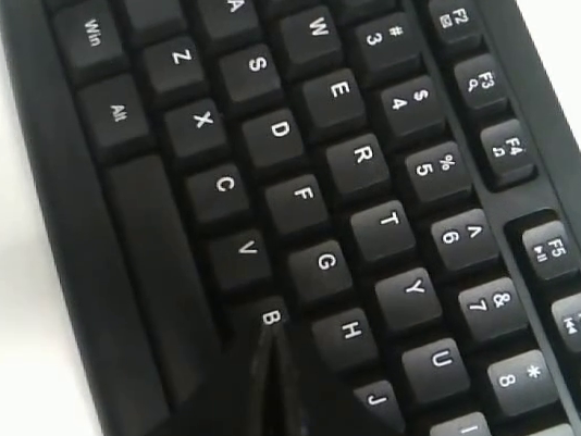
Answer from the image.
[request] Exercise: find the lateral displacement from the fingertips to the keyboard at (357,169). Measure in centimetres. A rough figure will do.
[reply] 2 cm right
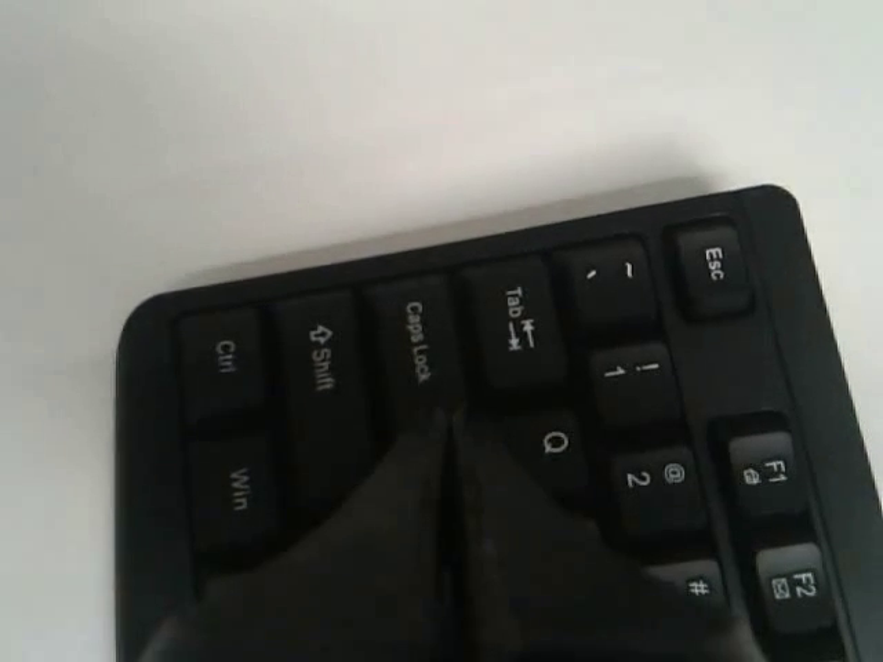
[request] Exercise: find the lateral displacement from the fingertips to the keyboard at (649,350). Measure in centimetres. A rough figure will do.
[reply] 4 cm right
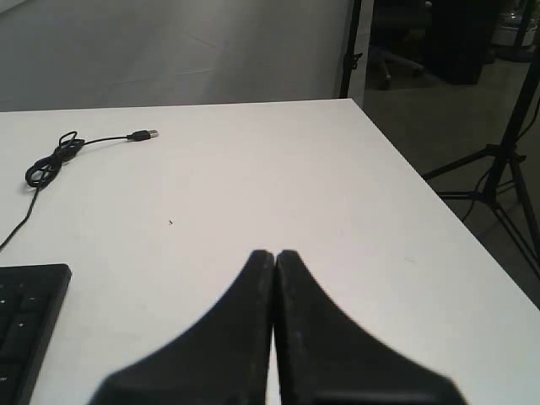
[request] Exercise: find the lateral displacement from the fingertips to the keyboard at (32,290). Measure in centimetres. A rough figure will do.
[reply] 17 cm left
